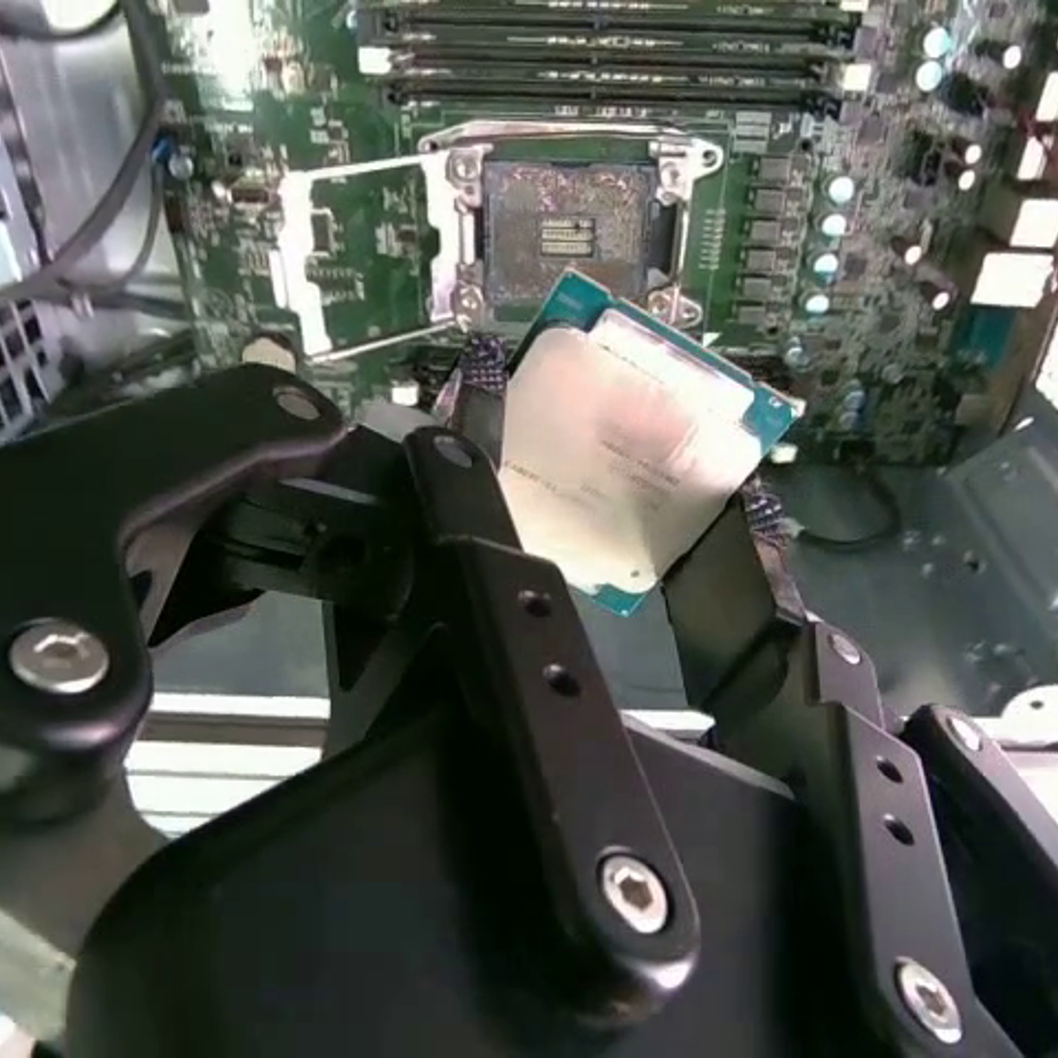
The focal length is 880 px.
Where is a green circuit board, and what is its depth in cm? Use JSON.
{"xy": [803, 98], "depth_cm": 28.1}
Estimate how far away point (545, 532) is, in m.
0.15
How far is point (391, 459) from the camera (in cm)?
11.4
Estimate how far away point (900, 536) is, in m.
0.32
